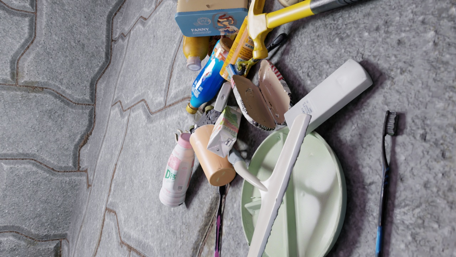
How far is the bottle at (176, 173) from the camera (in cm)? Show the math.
Edges: (188, 133), (169, 206)
Real span ≈ 18.8 cm
Span in pixels = √((188 − 169)² + (206 − 133)²) = 75 px
Focal length ≈ 330 px
Depth = focal length × real span ÷ span in pixels = 330 × 18.8 ÷ 75 = 82.7 cm
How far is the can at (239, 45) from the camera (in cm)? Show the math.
Edges: (247, 16), (220, 75)
Real span ≈ 13.9 cm
Span in pixels = √((247 − 220)² + (75 − 16)²) = 65 px
Depth = focal length × real span ÷ span in pixels = 330 × 13.9 ÷ 65 = 70.6 cm
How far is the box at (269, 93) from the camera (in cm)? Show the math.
Edges: (259, 70), (286, 125)
Real span ≈ 11.1 cm
Span in pixels = √((286 − 259)² + (125 − 70)²) = 61 px
Depth = focal length × real span ÷ span in pixels = 330 × 11.1 ÷ 61 = 60.0 cm
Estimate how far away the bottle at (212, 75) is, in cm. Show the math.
Edges: (232, 40), (189, 113)
Real span ≈ 21.1 cm
Span in pixels = √((232 − 189)² + (113 − 40)²) = 85 px
Depth = focal length × real span ÷ span in pixels = 330 × 21.1 ÷ 85 = 81.9 cm
